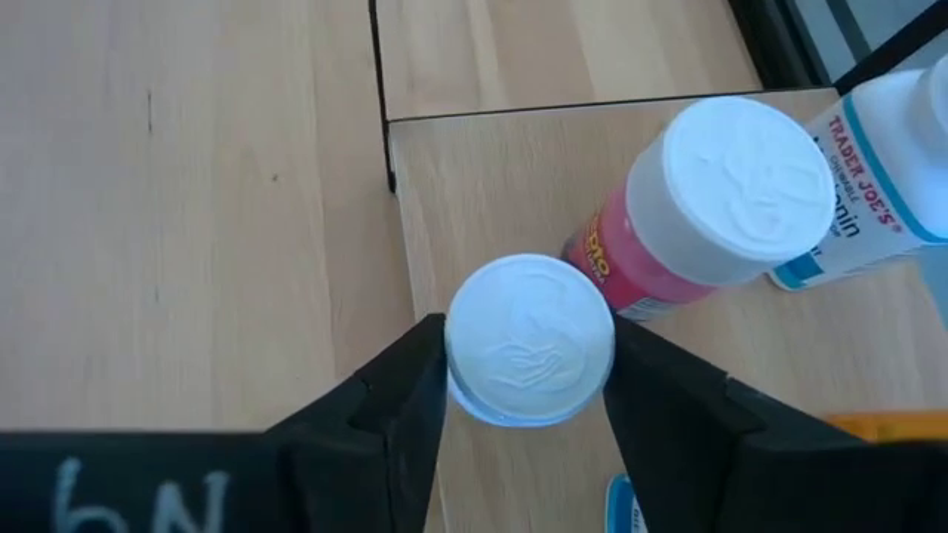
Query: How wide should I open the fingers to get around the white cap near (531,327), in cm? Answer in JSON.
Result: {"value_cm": 3.3}
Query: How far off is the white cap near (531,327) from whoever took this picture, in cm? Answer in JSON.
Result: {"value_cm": 9.6}
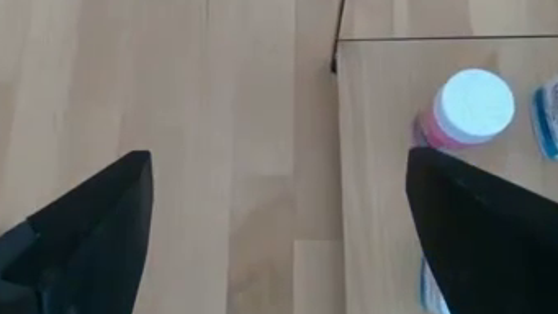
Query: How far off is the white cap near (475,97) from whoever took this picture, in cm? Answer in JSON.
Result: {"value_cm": 28.6}
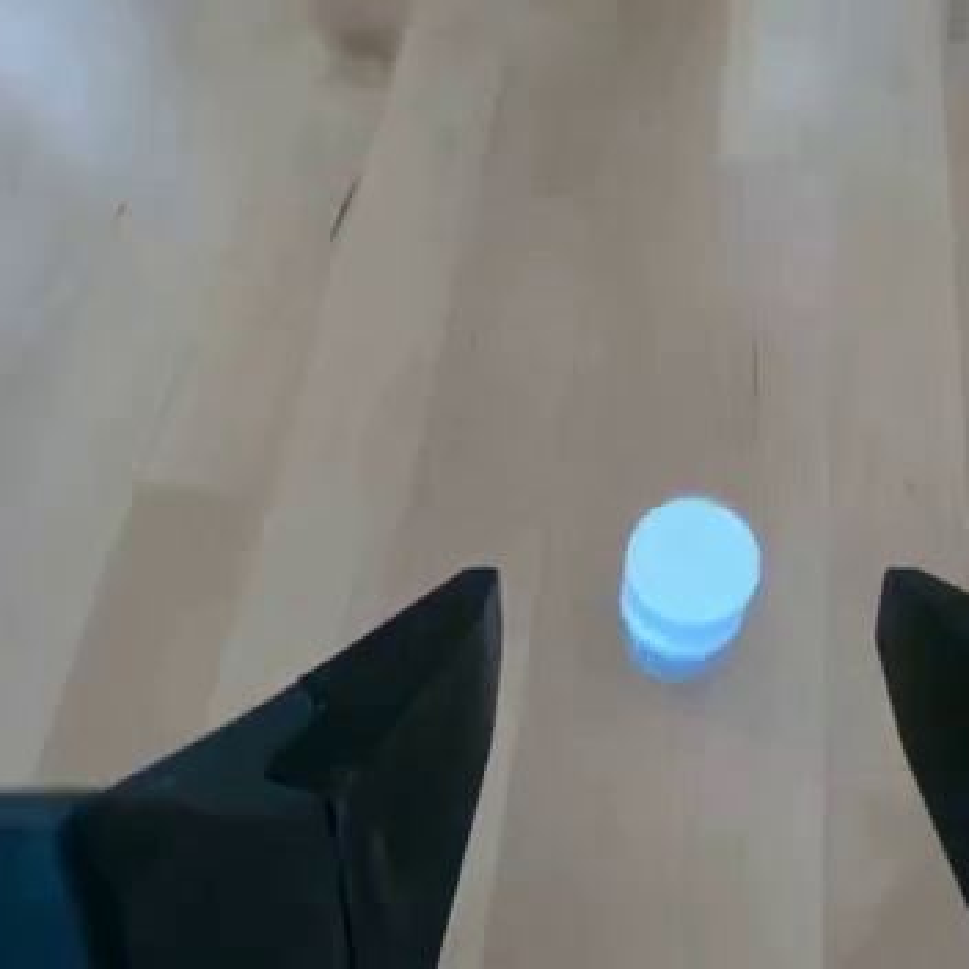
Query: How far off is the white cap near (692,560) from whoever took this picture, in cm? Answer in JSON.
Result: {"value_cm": 22.5}
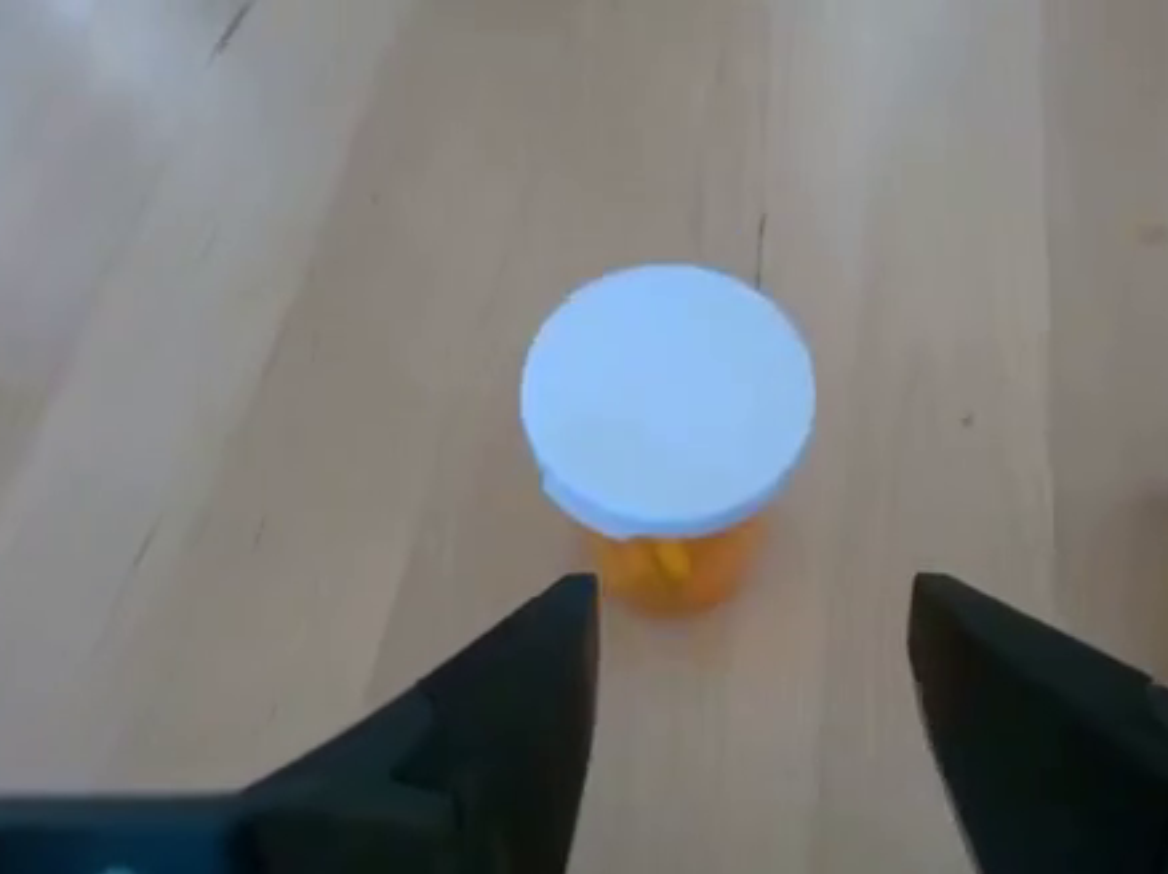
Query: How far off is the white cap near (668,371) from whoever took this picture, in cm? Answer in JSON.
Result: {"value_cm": 13.5}
